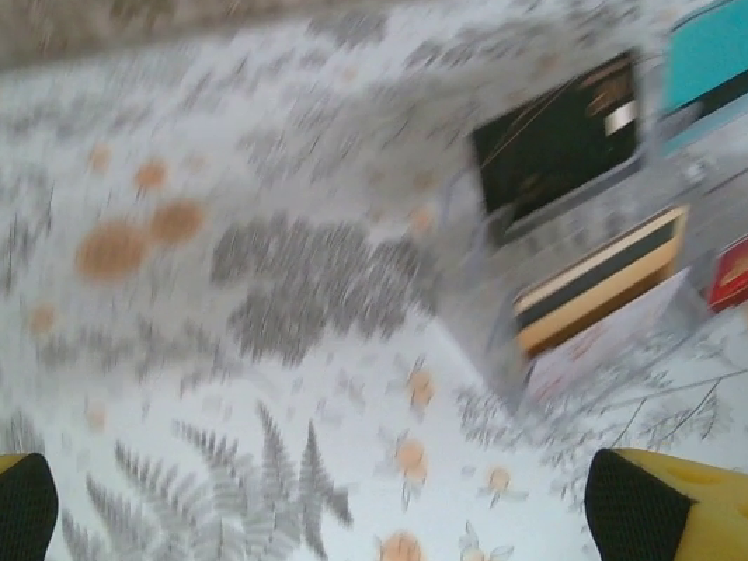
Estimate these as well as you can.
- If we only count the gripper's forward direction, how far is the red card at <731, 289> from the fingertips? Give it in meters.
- It's 0.17 m.
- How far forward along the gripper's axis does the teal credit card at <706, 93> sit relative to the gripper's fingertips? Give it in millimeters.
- 176 mm.
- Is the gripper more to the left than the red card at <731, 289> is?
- yes
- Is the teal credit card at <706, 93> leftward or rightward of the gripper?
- Confirmed: right.
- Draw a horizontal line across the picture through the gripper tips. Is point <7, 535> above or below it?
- In the picture, point <7, 535> is below the gripper tips.
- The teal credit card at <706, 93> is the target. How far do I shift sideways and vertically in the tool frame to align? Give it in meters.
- It's 0.17 m to the right and 0.04 m up.
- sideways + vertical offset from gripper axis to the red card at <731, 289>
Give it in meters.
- To line the gripper up with the red card at <731, 289> in its own frame, it should move 0.21 m to the right and 0.05 m down.
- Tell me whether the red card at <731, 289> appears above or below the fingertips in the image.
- In the image, the red card at <731, 289> is above the fingertips.
